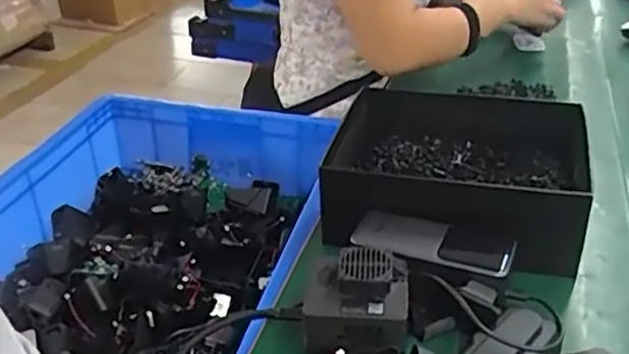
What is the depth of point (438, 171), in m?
0.622
